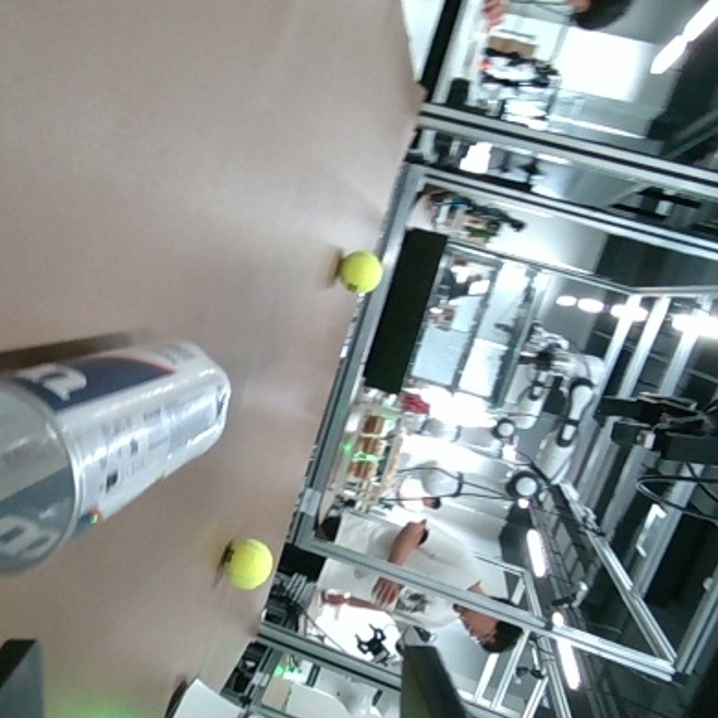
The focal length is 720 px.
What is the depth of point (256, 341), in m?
0.766
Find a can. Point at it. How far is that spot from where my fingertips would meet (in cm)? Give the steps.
Where the fingertips would meet: at (222, 693), depth ≈ 16.4 cm
Can: at (10, 497), depth ≈ 27.7 cm
Ahead = object depth - fingertip depth = 27.7 - 16.4 = 11.3 cm
Right of the fingertips ≈ -9.0 cm
Down from the fingertips ≈ -3.4 cm
Distance = sqrt(ahead^2 + right^2 + down^2) = sqrt(11.3^2 + (-9.0)^2 + (-3.4)^2) = 14.8 cm
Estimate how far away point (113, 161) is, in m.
0.356
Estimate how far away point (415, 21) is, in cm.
109.4
